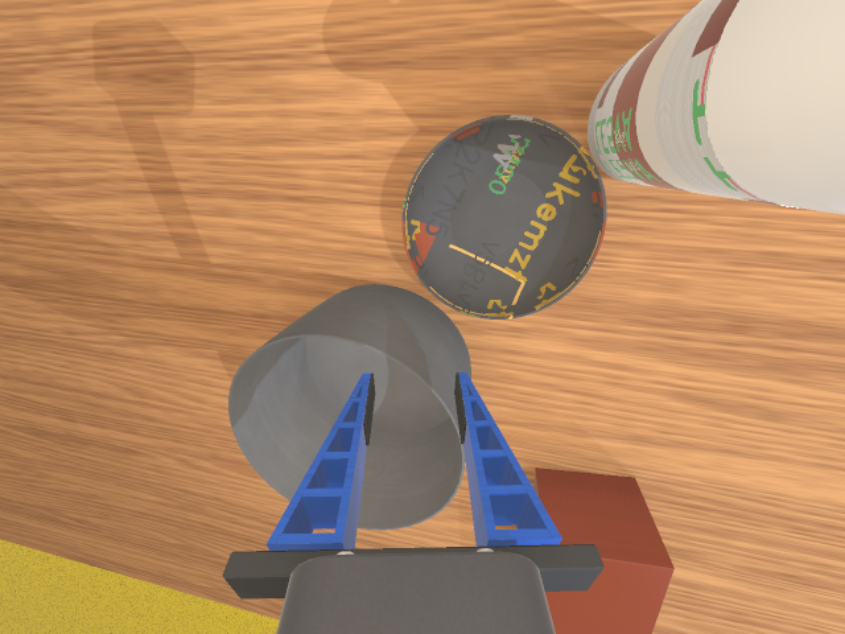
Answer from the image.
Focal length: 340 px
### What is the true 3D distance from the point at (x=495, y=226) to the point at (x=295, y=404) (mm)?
205

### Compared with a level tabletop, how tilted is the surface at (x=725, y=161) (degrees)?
89

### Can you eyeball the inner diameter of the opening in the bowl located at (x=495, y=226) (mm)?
109

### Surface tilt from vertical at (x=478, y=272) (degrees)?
64

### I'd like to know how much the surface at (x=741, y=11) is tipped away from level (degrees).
90

